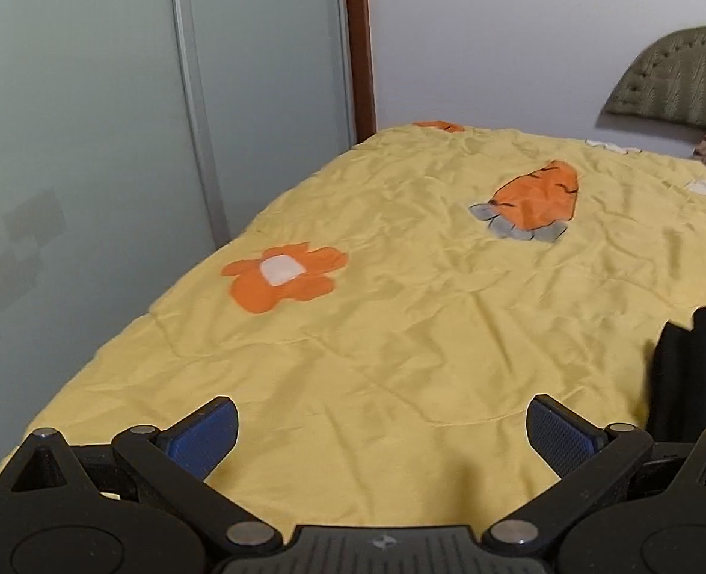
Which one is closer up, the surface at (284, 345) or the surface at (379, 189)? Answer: The surface at (284, 345) is nearer the lens.
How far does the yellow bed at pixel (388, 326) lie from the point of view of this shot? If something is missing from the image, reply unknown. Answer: 28.1 cm.
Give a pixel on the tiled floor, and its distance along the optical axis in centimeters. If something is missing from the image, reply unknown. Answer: unknown
